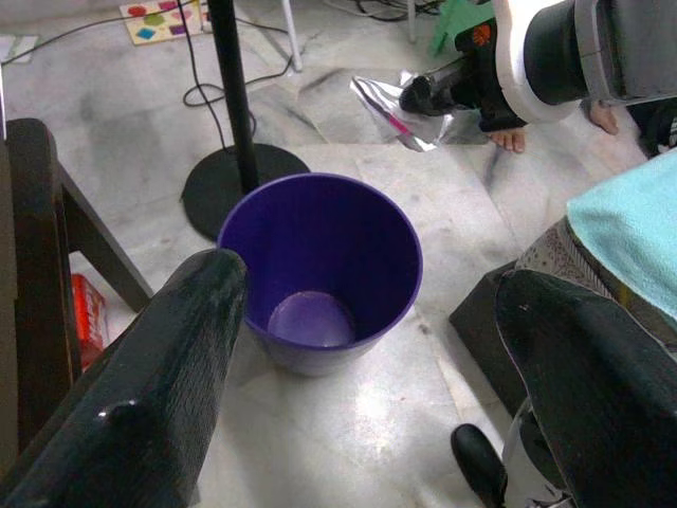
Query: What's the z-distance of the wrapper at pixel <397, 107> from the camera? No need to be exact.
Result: Approximately 28 centimetres.
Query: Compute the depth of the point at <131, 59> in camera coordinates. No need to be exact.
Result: 116 centimetres.
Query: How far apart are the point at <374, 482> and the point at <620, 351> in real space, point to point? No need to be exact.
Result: ~75 centimetres
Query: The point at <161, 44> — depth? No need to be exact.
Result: 120 centimetres, roughly.
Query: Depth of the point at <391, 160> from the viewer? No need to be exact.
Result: Roughly 107 centimetres from the viewpoint.
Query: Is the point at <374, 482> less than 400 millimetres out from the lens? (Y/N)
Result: N
